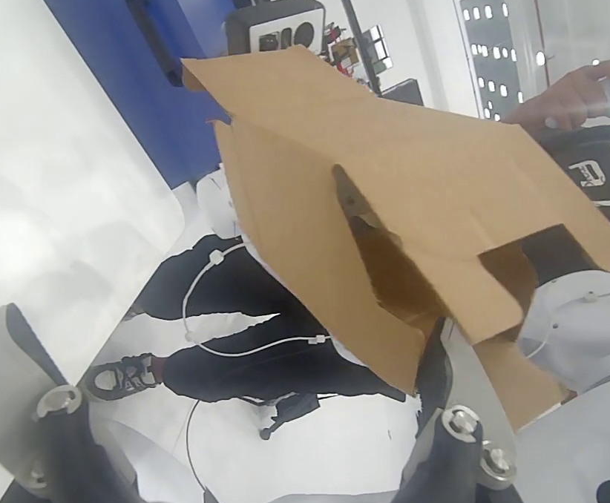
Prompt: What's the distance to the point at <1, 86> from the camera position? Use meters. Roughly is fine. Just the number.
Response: 0.4

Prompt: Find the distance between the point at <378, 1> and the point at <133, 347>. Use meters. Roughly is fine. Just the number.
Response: 7.5

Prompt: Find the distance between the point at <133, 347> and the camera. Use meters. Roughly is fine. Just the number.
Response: 1.2

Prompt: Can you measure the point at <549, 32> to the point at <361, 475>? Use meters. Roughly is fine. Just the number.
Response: 7.1

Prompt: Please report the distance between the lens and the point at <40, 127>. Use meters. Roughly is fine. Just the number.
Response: 0.4

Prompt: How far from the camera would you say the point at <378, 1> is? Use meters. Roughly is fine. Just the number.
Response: 6.8

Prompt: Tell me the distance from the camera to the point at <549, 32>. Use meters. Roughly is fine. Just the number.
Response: 6.1

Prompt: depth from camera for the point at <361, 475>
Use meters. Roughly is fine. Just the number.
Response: 2.8

